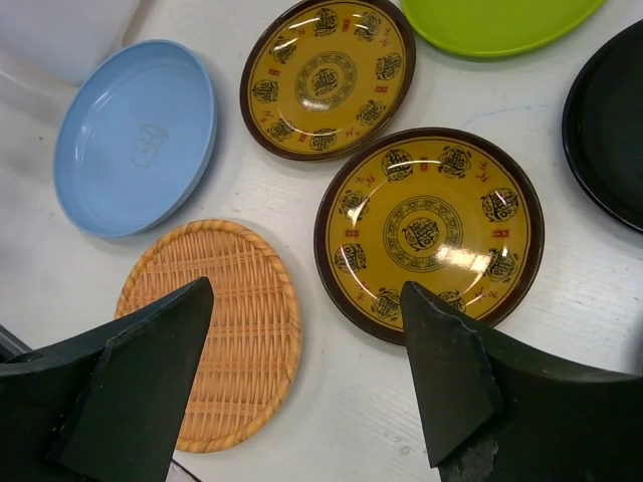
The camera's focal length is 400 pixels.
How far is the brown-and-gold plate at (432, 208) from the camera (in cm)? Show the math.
Actual span ≈ 15.2 cm
Opposite edges: (315, 255), (540, 209)
Span in pixels = sqrt((540 - 315)^2 + (255 - 209)^2) = 230 px
Depth = focal length * actual span / span in pixels = 400 * 15.2 / 230 = 26.4 cm
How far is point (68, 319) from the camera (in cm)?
39.2
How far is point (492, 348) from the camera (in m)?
0.082
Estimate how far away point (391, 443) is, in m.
0.260
